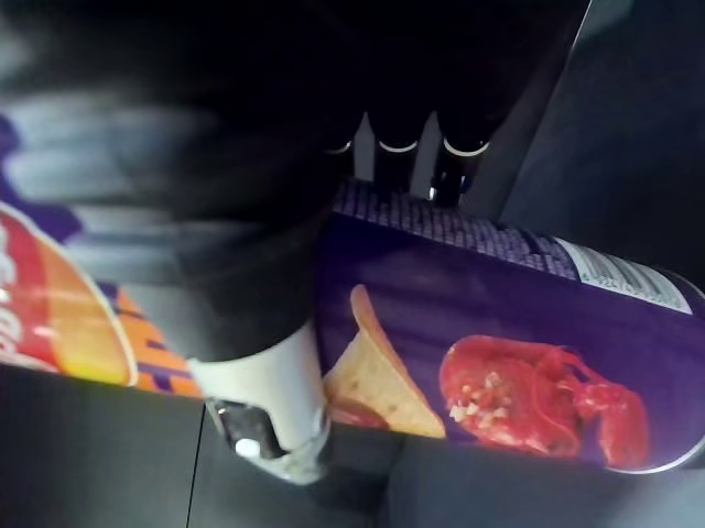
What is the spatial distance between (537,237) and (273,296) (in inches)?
3.46

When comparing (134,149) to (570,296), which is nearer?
(134,149)

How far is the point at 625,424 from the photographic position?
9.5 cm

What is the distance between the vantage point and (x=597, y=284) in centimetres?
9.7

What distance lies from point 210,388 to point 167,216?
0.122ft

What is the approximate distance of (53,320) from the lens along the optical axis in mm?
75

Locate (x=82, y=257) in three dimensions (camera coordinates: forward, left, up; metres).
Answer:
(0.052, 0.041, 0.003)

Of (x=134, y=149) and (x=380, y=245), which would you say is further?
(x=380, y=245)

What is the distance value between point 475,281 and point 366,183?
4.5 centimetres

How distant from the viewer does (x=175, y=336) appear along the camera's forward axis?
62mm

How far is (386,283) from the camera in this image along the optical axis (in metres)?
0.085

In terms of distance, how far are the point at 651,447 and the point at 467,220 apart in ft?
0.281

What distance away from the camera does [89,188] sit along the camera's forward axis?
0.150 ft

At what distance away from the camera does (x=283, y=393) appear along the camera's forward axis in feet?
0.230

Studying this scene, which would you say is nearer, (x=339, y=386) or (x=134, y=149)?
(x=134, y=149)

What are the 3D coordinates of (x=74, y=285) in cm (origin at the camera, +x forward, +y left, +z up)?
(7.1, 5.8, -0.2)

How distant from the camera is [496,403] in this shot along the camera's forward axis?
89 mm

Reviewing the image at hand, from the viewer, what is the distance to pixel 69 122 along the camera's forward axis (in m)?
0.040

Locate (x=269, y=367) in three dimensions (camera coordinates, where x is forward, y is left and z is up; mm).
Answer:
(67, 15, -18)

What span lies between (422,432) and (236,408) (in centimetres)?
5.1
